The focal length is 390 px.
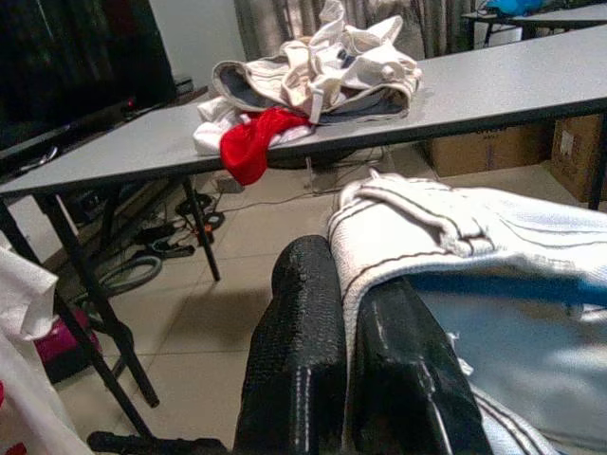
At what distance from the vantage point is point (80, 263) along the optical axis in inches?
32.80

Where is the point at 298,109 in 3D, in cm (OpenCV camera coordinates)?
(-1.4, -20.5, 65.7)

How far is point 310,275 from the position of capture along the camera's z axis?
71mm

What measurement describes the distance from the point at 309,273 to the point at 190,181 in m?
1.324

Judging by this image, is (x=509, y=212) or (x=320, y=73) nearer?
(x=509, y=212)

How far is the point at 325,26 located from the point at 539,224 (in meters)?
0.728

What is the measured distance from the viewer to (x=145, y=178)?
26.15 inches

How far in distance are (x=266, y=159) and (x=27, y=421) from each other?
52.0cm

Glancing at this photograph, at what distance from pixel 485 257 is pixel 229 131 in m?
0.612

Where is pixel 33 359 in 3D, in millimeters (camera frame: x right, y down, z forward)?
(-411, 196, 574)

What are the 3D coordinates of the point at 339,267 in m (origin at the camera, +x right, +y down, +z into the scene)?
(0.006, 0.008, 0.075)

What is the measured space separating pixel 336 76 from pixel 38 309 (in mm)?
575

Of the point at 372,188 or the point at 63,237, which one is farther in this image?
the point at 63,237

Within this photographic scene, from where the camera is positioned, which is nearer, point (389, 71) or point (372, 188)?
point (372, 188)

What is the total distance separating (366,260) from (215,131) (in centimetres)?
62.5

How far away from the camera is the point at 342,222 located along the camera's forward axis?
0.086 metres

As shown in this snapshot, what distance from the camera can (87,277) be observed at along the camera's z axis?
2.788ft

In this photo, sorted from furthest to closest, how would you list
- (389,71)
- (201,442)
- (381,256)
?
(201,442) > (389,71) > (381,256)

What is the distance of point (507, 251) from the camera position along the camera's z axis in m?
0.084

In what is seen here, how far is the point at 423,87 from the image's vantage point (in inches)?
31.20

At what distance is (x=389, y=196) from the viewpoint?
8.8 cm

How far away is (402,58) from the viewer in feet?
2.244

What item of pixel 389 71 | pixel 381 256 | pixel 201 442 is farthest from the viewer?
pixel 201 442
